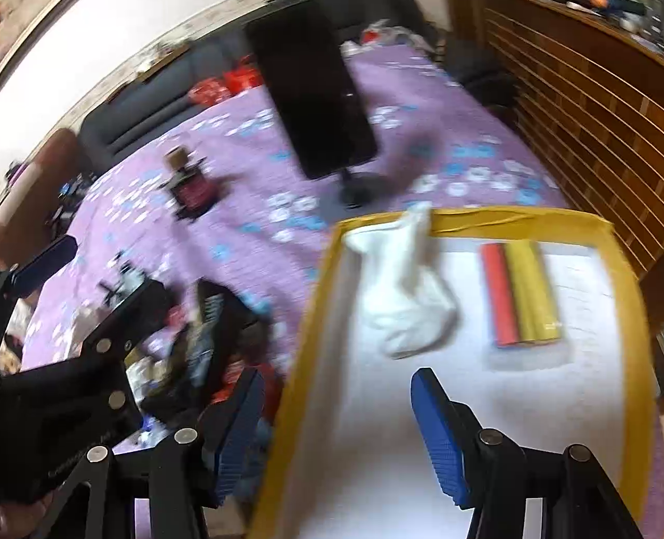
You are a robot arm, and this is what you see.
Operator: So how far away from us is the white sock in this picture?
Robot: 20.9 cm
